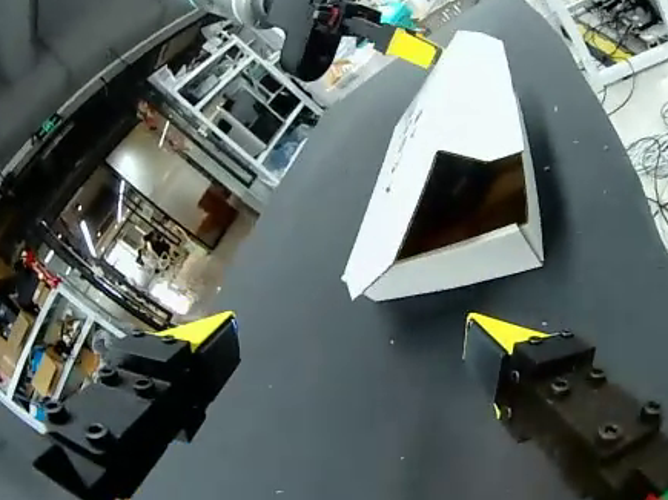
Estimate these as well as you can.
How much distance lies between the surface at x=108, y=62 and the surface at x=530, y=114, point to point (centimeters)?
413.5 centimeters
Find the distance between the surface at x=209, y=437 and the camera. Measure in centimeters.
32.2 centimeters
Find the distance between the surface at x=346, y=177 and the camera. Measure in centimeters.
46.1 centimeters
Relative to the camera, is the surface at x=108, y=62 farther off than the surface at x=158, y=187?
No
